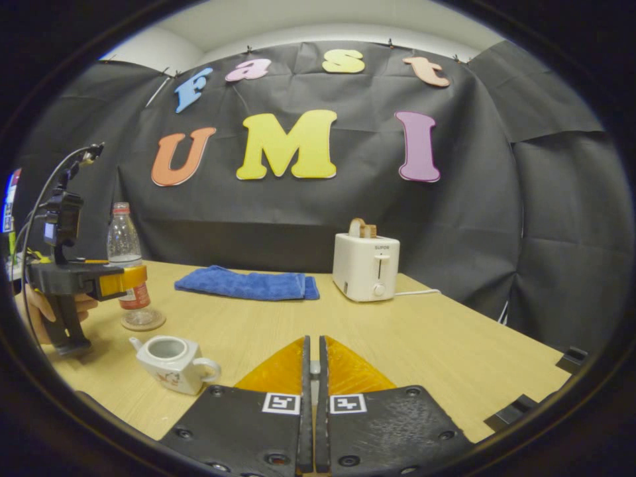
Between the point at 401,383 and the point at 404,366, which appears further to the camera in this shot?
the point at 404,366

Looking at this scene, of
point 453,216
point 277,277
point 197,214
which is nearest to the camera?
point 277,277

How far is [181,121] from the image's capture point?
764 millimetres

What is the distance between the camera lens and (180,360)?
136mm

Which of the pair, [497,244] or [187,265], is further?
[187,265]

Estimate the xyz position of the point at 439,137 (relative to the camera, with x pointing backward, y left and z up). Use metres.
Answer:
(-0.643, -0.447, 0.437)

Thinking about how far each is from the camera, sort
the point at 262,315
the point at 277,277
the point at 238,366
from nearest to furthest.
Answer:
the point at 238,366
the point at 262,315
the point at 277,277

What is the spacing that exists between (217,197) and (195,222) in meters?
0.148

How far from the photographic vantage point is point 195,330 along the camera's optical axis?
0.294m

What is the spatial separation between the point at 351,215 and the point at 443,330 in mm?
510

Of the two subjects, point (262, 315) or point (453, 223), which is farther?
point (453, 223)

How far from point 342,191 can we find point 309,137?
0.263 m

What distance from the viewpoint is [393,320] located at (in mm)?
380

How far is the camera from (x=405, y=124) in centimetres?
65.7

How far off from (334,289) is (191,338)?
0.417 metres

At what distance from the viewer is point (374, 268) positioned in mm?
485

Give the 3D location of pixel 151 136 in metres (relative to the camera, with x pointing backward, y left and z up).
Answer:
(-0.754, 0.838, 0.631)

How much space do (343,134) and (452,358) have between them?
31.13 inches

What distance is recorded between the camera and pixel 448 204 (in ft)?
2.216

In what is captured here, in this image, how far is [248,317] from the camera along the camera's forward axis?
0.378 m

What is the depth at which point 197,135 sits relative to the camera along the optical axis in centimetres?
76.9

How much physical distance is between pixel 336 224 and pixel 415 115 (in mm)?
576

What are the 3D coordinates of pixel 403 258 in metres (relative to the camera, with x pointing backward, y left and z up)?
(-0.740, -0.309, -0.076)
